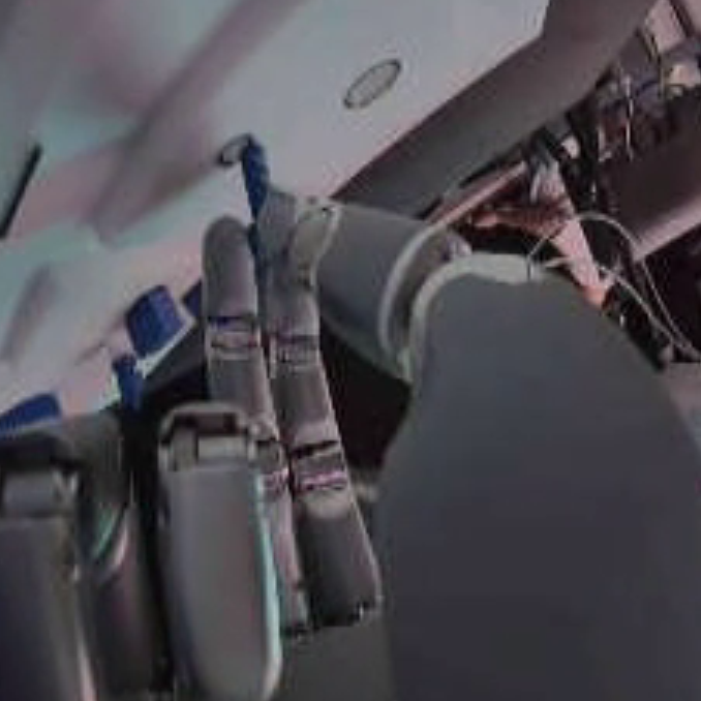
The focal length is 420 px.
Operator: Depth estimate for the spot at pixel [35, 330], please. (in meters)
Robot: Approximately 0.129 m
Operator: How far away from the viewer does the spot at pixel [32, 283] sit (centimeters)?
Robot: Approximately 10.5 cm
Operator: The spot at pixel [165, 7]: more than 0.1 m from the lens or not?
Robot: No
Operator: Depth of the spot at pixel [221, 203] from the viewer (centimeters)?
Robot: Approximately 14.7 cm
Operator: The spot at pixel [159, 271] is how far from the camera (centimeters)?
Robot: Approximately 16.2 cm
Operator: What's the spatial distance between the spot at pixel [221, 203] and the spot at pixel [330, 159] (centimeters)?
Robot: Approximately 6.1 cm
